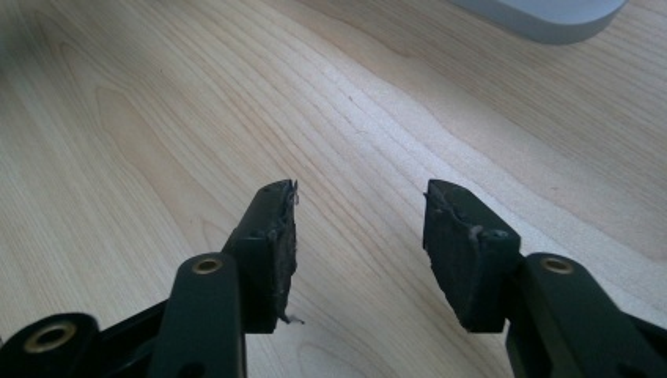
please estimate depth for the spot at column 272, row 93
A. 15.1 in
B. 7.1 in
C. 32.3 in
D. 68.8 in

B.

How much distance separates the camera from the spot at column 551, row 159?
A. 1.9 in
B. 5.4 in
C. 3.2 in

B.

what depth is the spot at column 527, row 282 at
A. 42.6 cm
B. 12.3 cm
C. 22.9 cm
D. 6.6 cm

D.

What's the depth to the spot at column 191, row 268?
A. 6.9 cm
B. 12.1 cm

A.

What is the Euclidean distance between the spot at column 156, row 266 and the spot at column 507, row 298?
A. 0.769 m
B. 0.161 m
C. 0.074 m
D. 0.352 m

B.

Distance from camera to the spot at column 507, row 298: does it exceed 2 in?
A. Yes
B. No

A.

